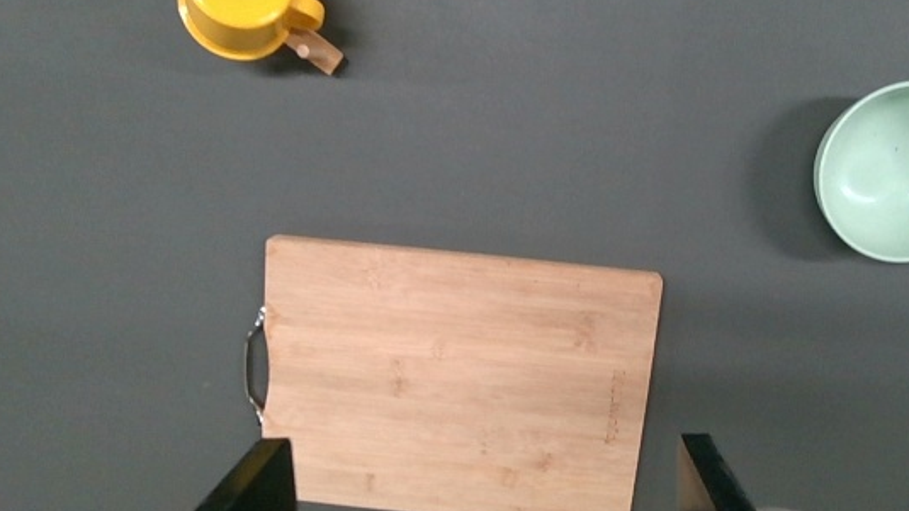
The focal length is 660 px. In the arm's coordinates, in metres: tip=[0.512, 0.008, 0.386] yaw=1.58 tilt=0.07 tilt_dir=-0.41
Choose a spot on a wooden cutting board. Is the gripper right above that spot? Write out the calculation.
Wooden cutting board: at (447, 384)
Where the gripper would land: (531, 231)
Error right in the picture ≈ -0.074 m
Error up in the picture ≈ -0.131 m
Picture right, in the arm's axes = (cos(yaw), sin(yaw)) = (cos(1.58), sin(1.58)) = (-0.009, 1.000)
Picture up, in the arm's axes = (-sin(yaw), cos(yaw)) = (-1.000, -0.009)
Move = error right × picture right + error up × picture up = -0.074 × (-0.009, 1.000) + (-0.131) × (-1.000, -0.009) = (0.132, -0.073) m
New position = tip + move = (0.512, 0.008) + (0.132, -0.073) = (0.644, -0.065) m
Length of the move = √(0.132² + (-0.073)²) = 0.151 m
Lined up (within 0.02 m)? 0.151 ≥ 0.02, so no
